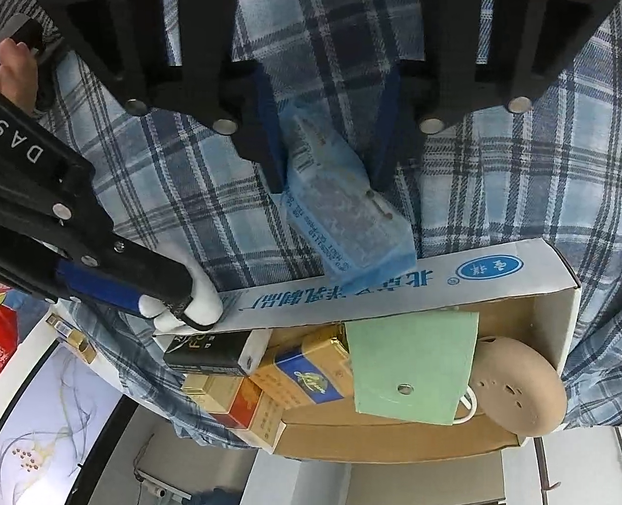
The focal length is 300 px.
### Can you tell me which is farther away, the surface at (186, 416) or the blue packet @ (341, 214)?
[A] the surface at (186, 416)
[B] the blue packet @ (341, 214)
[A]

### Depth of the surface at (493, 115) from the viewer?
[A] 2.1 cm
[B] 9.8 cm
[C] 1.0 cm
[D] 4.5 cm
[B]

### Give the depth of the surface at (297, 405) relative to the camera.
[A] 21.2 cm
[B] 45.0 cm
[A]

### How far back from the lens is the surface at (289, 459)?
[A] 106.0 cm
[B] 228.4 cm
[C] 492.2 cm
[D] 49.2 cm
[A]

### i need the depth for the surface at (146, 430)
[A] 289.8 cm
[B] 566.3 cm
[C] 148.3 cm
[C]

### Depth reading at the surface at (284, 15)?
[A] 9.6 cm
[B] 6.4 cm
[A]

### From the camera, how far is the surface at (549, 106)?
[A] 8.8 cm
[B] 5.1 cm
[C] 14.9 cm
[A]

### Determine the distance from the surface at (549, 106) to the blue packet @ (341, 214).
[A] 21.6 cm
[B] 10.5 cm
[B]

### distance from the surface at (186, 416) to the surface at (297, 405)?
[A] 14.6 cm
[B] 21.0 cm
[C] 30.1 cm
[A]

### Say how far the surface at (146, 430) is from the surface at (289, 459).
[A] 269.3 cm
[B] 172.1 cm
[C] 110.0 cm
[C]

